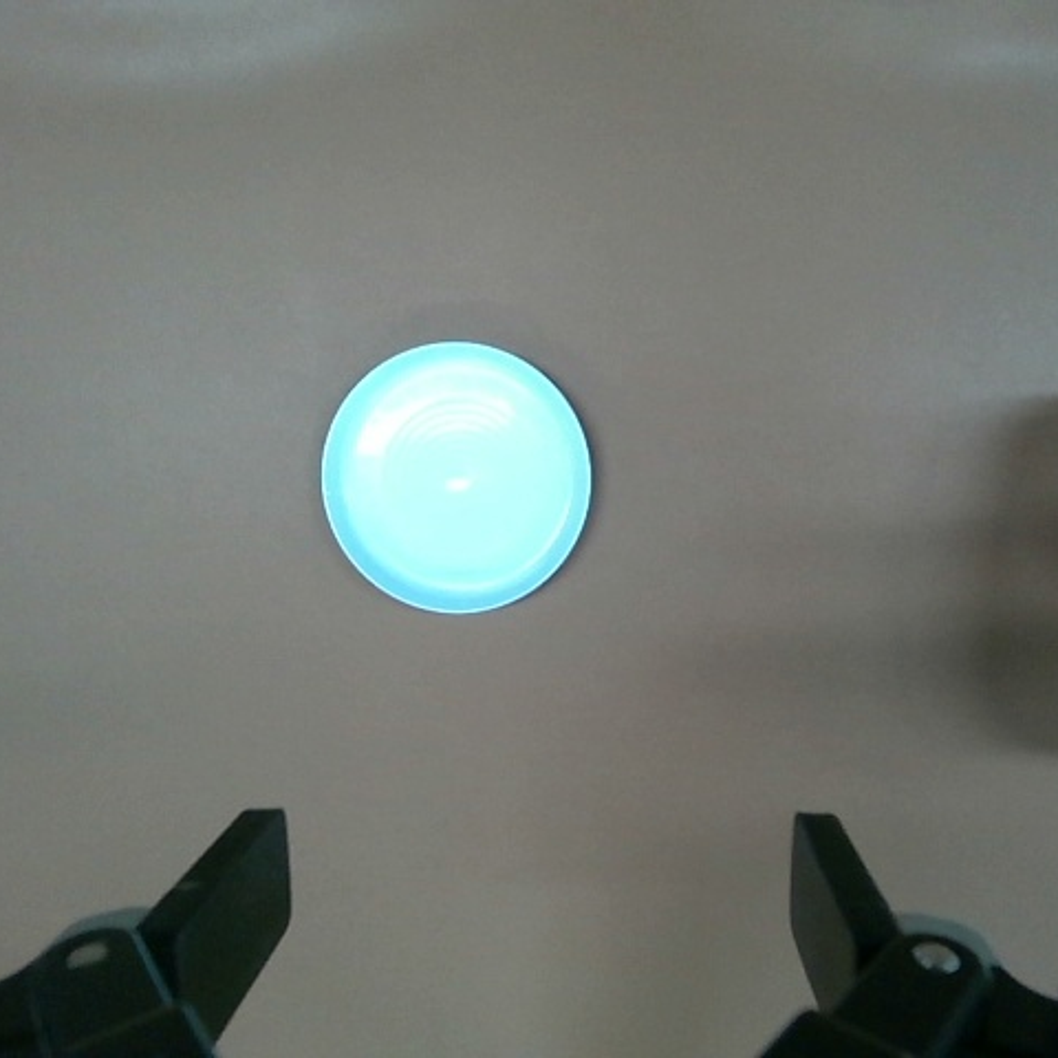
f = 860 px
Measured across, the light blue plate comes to 7.4 in.
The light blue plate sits 23.5 in from the camera.
